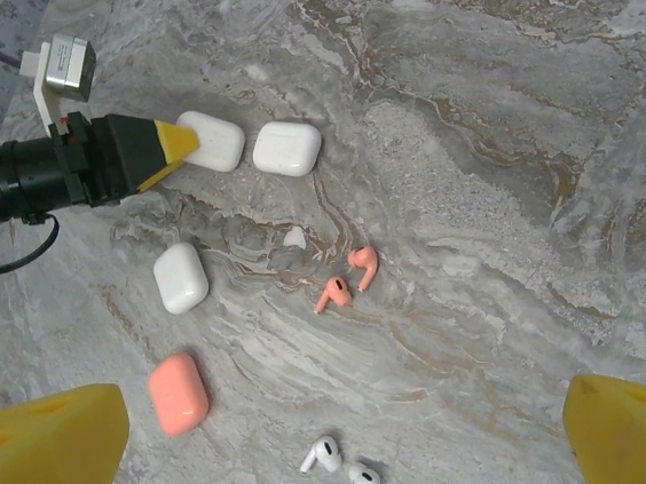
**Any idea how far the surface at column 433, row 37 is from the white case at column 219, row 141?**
20.2 centimeters.

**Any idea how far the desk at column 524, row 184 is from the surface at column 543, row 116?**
5.1 centimeters.

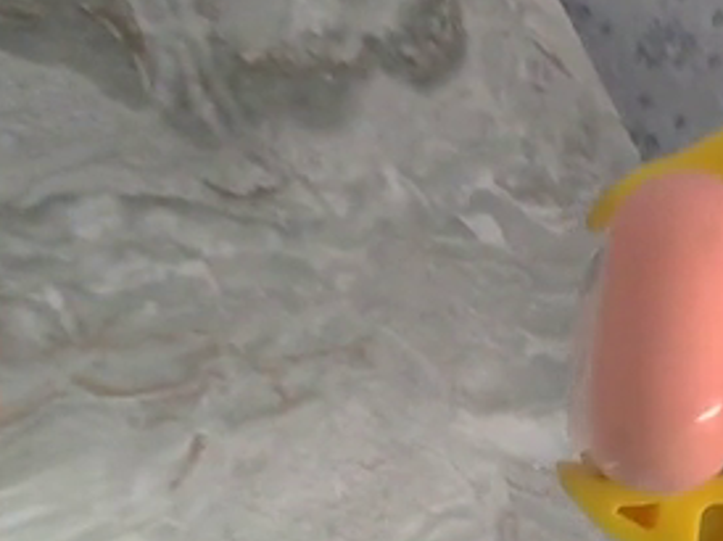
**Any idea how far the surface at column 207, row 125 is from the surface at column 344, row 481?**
15.6 centimeters.

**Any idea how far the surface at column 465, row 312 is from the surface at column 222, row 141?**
15.6 centimeters.

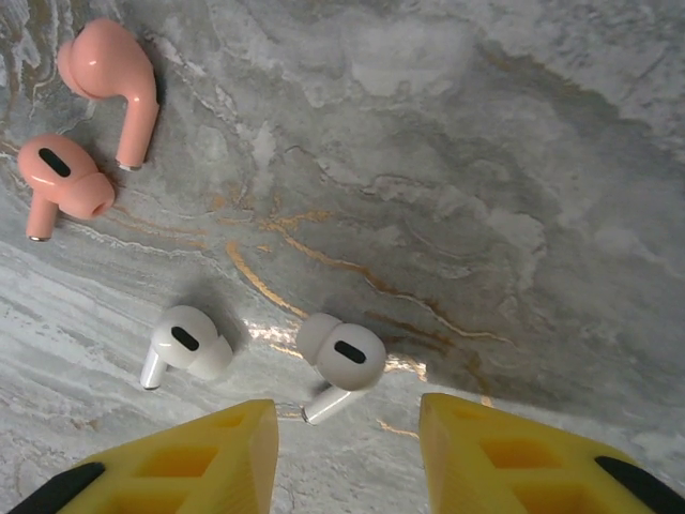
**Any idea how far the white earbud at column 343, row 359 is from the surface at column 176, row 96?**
7.4 centimeters.

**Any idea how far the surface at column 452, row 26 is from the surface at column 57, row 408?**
16.6 centimeters.

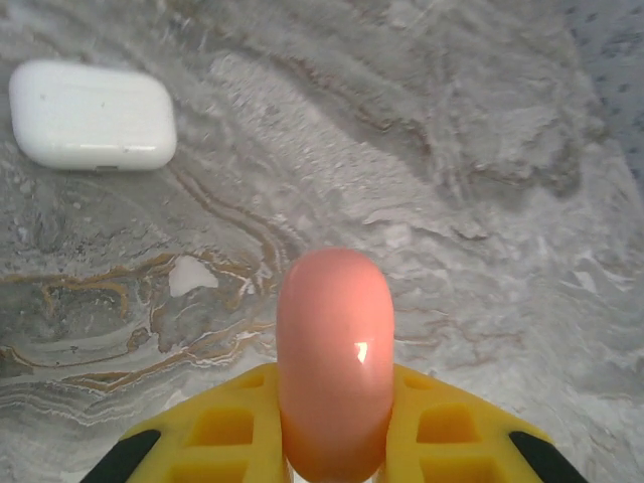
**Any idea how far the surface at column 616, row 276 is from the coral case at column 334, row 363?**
46.2 centimeters.

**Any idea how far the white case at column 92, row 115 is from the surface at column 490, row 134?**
31.6 centimeters.

